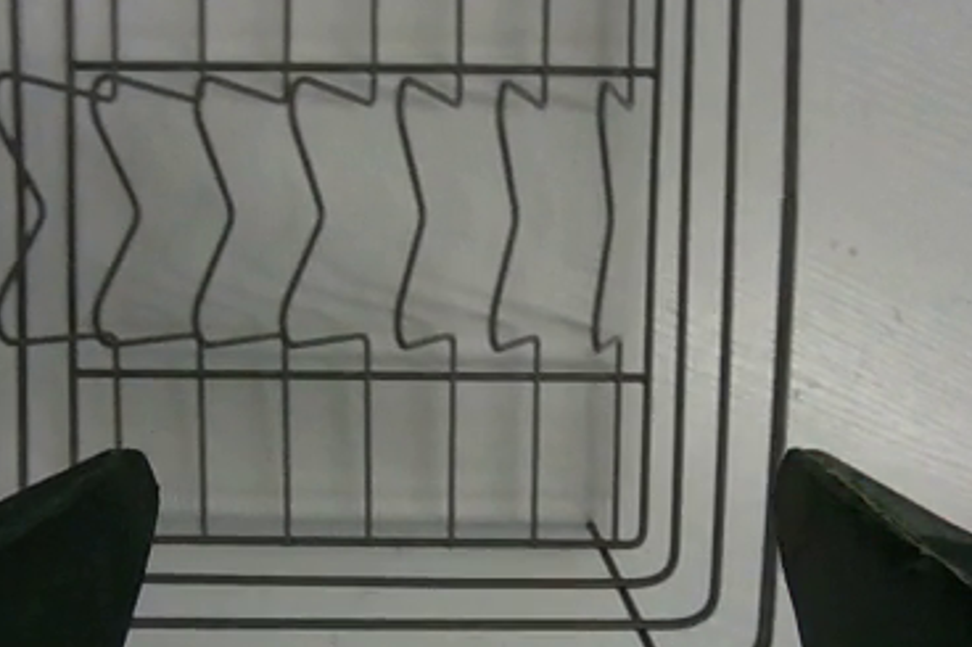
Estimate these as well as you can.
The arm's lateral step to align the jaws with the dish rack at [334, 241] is 0.055 metres to the left.
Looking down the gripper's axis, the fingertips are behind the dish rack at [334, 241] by 0.195 metres.
